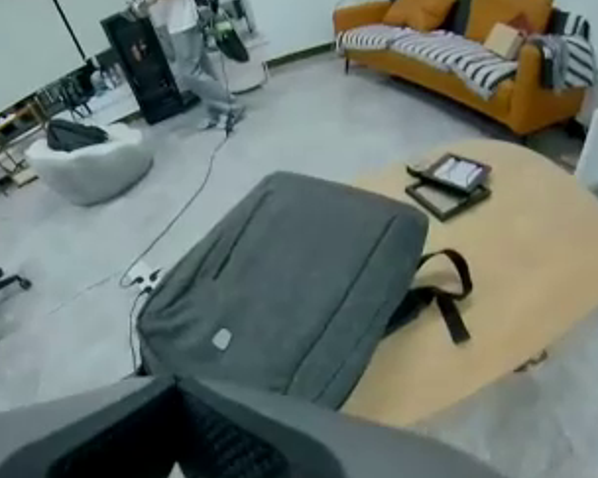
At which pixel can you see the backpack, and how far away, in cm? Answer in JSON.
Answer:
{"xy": [309, 278], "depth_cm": 36.5}

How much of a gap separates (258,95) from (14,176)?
258.3 cm

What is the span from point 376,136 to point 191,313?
1600mm

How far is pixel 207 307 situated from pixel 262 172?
1.319 meters

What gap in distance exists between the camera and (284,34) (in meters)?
2.773

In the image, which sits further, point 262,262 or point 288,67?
point 288,67

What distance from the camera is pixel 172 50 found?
86.26 inches

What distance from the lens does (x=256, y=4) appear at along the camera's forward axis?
2483mm

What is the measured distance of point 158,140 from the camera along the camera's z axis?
2124 millimetres

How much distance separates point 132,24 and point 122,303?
7.475ft

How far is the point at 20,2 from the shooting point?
1456 millimetres

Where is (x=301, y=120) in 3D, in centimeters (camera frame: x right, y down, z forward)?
(4.9, -77.6, 195.6)

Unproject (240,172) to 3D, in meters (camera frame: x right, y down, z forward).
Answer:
(-0.309, -0.375, 1.623)

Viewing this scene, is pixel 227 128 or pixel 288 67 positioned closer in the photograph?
pixel 227 128

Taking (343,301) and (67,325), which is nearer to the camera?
(343,301)

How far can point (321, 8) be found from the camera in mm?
2699

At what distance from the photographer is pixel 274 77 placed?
8.933 feet

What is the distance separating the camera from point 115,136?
5.547 feet
